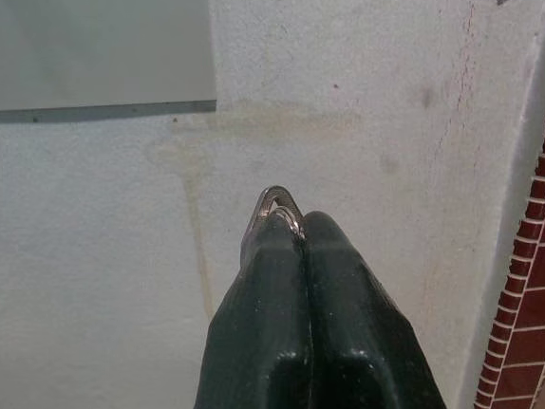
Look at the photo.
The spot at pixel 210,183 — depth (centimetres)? around 35.1 cm
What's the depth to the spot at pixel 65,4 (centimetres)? around 28.6 cm
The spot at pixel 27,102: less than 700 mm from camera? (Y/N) Y
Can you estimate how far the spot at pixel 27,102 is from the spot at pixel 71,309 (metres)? around 0.212 m
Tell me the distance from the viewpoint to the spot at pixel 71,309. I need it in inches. around 15.4 in
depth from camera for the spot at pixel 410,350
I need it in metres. around 0.061 m
